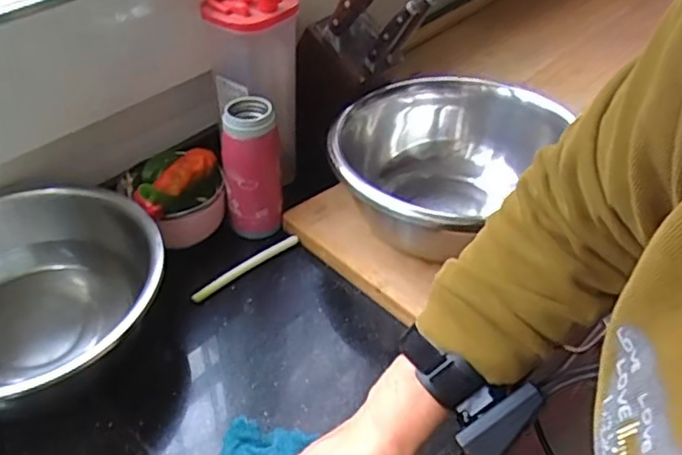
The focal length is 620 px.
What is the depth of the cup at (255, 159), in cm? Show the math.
Opposite edges: (248, 95), (254, 239)
True size ≈ 17.6 cm
Apparent size = √((254 − 248)² + (239 − 95)²) = 144 px
Depth = focal length × true size / apparent size = 620 × 17.6 / 144 = 75.8 cm
